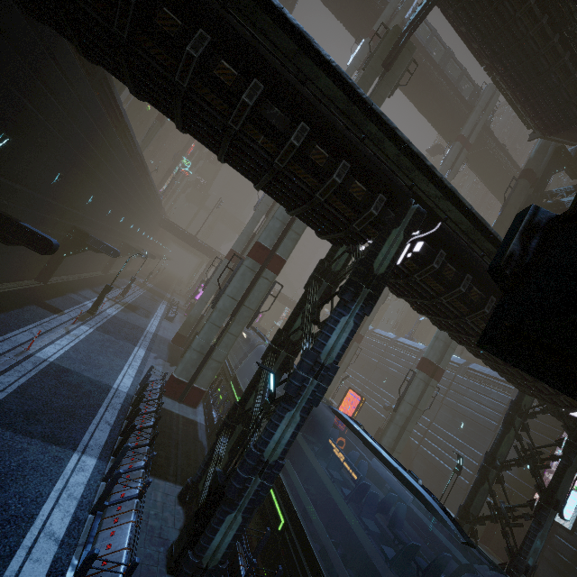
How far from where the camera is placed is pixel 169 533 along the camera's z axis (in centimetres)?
845

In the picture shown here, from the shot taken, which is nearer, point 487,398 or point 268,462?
point 268,462

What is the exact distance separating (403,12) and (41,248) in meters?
40.3

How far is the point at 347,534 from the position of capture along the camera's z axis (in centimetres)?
1013

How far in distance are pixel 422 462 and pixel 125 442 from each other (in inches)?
1258

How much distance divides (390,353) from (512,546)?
30.9 m

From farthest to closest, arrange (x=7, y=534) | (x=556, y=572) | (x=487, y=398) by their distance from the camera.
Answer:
1. (x=487, y=398)
2. (x=556, y=572)
3. (x=7, y=534)

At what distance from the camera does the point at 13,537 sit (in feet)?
20.5

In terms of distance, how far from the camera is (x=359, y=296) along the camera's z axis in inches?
324

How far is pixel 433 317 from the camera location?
36.2 feet

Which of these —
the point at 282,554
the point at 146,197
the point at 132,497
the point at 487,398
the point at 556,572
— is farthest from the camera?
the point at 146,197

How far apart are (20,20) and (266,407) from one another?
14.3 meters

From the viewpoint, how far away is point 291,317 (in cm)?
1046

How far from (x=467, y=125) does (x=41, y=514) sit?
153 ft

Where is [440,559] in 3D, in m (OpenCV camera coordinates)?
(3.72, 6.63, 7.06)

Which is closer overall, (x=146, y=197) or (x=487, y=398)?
(x=487, y=398)

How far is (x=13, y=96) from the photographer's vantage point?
34.8 ft

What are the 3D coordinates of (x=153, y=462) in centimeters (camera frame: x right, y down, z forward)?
(-502, 650, 1075)

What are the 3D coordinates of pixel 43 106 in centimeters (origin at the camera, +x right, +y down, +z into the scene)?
(-1037, -769, 1222)

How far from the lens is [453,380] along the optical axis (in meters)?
33.0

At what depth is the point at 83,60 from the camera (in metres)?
13.5

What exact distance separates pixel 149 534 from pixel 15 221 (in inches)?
472
